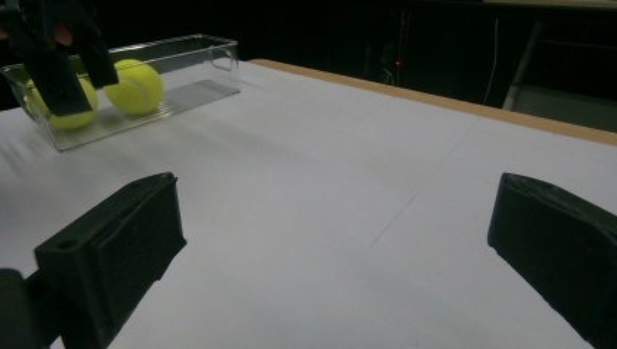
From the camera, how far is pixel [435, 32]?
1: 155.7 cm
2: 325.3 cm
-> 1
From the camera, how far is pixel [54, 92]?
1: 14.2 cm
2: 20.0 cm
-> 2
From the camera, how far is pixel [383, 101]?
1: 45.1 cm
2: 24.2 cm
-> 1
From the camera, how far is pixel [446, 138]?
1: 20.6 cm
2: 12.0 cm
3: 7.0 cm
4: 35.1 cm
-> 4
